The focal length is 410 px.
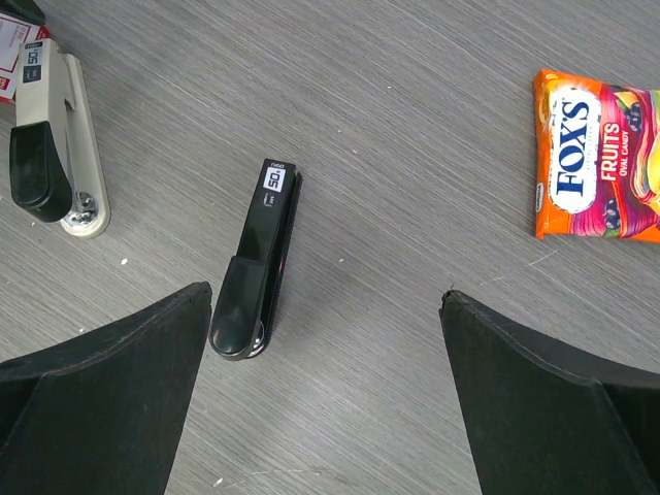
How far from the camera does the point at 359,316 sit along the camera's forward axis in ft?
1.05

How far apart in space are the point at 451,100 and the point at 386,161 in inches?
3.08

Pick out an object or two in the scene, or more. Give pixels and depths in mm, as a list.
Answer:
- orange snack packet [598,155]: 308 mm

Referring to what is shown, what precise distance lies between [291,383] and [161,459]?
0.695 ft

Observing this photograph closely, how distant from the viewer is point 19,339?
311 millimetres

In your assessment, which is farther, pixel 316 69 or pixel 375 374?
pixel 316 69

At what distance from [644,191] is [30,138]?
0.45m

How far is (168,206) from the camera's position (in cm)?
32.6

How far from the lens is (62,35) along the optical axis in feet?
1.11

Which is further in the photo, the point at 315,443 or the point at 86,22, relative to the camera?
the point at 86,22

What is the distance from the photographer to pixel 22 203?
10.12 inches

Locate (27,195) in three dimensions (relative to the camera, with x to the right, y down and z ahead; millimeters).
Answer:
(-196, -33, 258)

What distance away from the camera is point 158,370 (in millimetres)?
106

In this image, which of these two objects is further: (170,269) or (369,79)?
(369,79)

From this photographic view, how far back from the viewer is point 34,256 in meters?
0.32

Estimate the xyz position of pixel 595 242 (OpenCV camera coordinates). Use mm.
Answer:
(219, -3, 332)

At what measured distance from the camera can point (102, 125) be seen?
331 millimetres

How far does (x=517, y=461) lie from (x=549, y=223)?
0.26 m
